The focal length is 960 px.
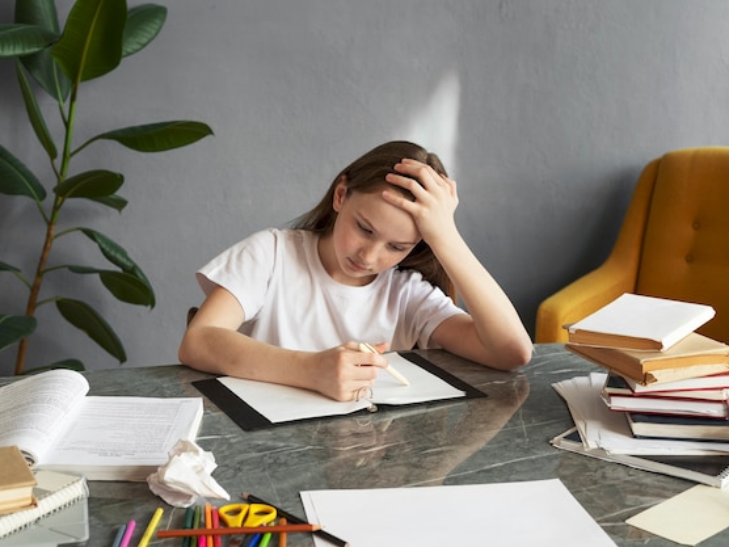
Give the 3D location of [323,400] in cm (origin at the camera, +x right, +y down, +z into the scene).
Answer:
(-6, 19, 146)

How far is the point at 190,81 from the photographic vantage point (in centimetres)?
278

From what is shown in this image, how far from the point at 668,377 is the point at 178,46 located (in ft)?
6.19

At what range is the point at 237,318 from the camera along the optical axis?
1806 mm

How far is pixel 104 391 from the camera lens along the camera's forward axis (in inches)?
58.8

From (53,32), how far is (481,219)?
147cm

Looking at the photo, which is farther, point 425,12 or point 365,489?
point 425,12

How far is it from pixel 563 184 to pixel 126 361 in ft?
5.03

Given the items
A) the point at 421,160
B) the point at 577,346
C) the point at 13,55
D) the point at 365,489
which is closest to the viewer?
the point at 365,489

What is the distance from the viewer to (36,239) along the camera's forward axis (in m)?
2.74

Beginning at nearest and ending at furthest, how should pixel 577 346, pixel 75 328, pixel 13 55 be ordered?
pixel 577 346
pixel 13 55
pixel 75 328

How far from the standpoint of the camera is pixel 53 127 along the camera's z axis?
8.87 feet

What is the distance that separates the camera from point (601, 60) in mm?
3169

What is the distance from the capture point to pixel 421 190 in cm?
173

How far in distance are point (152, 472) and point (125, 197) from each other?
5.71 feet

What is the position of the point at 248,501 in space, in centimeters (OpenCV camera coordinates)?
(-14, 27, 113)

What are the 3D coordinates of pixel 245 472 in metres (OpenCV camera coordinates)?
(-0.15, 0.25, 1.22)

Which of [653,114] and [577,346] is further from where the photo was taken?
[653,114]

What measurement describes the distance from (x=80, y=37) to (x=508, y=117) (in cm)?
140

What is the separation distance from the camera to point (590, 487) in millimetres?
1210

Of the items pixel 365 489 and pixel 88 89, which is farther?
pixel 88 89

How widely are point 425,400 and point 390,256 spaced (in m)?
0.37

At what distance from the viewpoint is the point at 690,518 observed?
1130 millimetres
